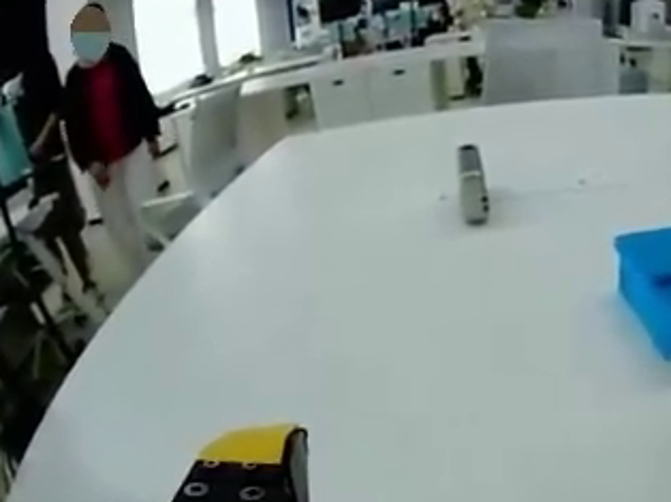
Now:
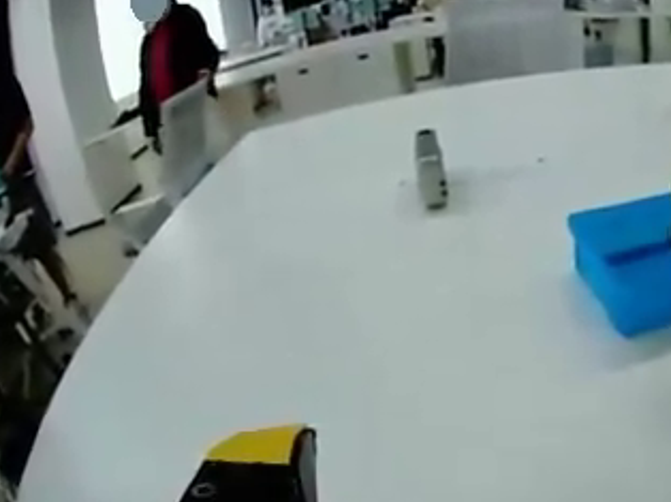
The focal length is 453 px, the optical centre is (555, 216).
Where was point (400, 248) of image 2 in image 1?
[439, 261]
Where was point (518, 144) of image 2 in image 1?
[558, 165]
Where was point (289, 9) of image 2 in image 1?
[326, 20]
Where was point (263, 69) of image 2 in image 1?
[298, 77]
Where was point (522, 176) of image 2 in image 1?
[563, 196]
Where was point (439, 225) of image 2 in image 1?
[479, 239]
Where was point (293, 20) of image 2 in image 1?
[330, 31]
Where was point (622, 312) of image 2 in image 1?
[666, 335]
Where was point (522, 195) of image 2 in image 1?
[563, 215]
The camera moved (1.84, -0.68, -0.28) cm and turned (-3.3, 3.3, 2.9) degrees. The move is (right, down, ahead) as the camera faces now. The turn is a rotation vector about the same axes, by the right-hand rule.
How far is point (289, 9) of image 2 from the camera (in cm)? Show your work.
Match in image 1: (326, 20)
Lens distortion: too large to triangulate
Depth: about 427.2 cm
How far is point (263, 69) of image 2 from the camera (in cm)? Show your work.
Match in image 1: (298, 77)
Lens distortion: too large to triangulate
Depth: about 232.9 cm
